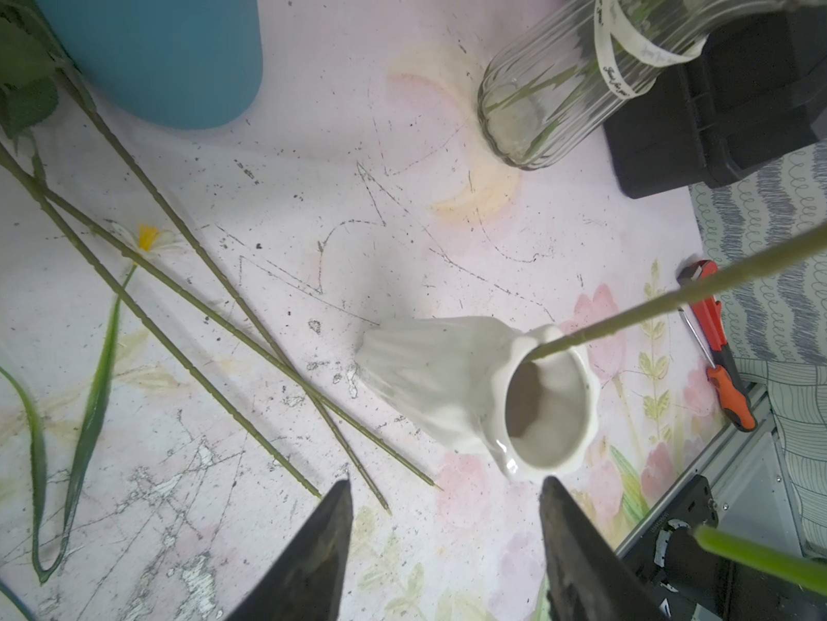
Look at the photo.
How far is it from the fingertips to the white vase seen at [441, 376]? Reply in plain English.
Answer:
The gap from the gripper tips to the white vase seen at [441, 376] is around 48 millimetres.
